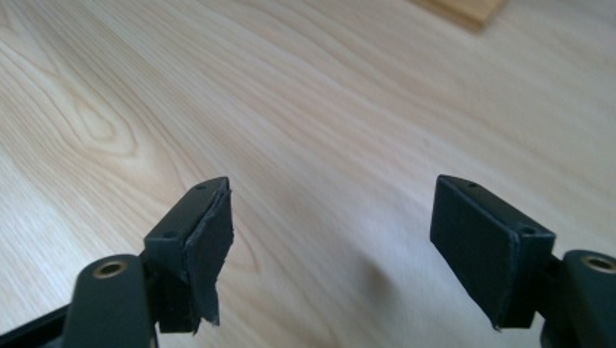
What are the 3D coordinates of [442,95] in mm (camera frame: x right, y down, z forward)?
(75, -43, 176)

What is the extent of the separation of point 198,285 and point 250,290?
0.180 feet

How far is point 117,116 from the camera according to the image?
0.155m

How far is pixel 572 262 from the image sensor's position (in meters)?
0.062

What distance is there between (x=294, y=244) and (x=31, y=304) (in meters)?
0.096

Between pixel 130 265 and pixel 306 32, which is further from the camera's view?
pixel 306 32

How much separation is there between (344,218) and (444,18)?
6.32 inches

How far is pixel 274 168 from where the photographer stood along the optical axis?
146 millimetres

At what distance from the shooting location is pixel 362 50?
0.190m

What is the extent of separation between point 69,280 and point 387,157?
140 mm

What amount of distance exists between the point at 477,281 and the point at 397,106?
112 millimetres

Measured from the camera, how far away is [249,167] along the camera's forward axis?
0.146 meters

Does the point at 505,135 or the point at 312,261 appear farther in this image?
the point at 505,135

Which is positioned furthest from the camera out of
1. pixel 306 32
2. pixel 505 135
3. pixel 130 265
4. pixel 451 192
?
pixel 306 32

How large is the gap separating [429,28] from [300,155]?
0.130 meters

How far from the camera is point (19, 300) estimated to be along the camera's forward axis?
11.2cm

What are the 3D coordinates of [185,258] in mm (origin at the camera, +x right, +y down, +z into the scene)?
(-25, 17, 64)

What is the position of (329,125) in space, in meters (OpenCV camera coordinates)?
(0.011, -0.025, 0.161)

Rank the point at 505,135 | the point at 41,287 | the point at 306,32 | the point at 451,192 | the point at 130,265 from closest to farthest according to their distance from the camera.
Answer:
the point at 130,265
the point at 451,192
the point at 41,287
the point at 505,135
the point at 306,32

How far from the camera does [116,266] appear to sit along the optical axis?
0.064 meters

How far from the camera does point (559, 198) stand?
14.8 cm

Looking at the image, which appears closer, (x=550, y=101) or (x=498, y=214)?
(x=498, y=214)

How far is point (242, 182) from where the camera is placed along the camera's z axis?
0.142m
